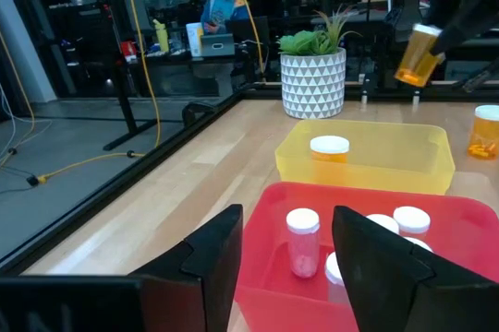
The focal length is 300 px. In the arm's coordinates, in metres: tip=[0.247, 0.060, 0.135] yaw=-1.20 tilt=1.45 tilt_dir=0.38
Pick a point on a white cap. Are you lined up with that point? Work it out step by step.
White cap: at (301, 217)
Where the gripper would land if lowered vertically: below the image
Error right in the image ≈ 0.016 m
Error up in the image ≈ 0.113 m
Image right, in the arm's axes = (cos(yaw), sin(yaw)) = (cos(-1.20), sin(-1.20)) = (0.362, -0.932)
Image up, in the arm's axes = (-sin(yaw), cos(yaw)) = (0.932, 0.362)
Move = error right × image right + error up × image up = 0.016 × (0.362, -0.932) + 0.113 × (0.932, 0.362) = (0.111, 0.026) m
Target = tip + move = (0.247, 0.060) + (0.111, 0.026) = (0.358, 0.086) m
Length of the move = √(0.111² + 0.026²) = 0.114 m
Lined up (within 0.02 m)? 0.114 ≥ 0.02, so no
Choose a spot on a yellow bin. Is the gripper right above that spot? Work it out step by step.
Yellow bin: at (400, 158)
Where the gripper would land if lowered vertically: below the image
Error right in the image ≈ 0.166 m
Error up in the image ≈ 0.276 m
Image right, in the arm's axes = (cos(yaw), sin(yaw)) = (cos(-1.20), sin(-1.20)) = (0.362, -0.932)
Image up, in the arm's axes = (-sin(yaw), cos(yaw)) = (0.932, 0.362)
Move = error right × image right + error up × image up = 0.166 × (0.362, -0.932) + 0.276 × (0.932, 0.362) = (0.317, -0.055) m
Target = tip + move = (0.247, 0.060) + (0.317, -0.055) = (0.564, 0.005) m
Length of the move = √(0.317² + (-0.055)²) = 0.322 m
Lined up (within 0.02 m)? 0.322 ≥ 0.02, so no
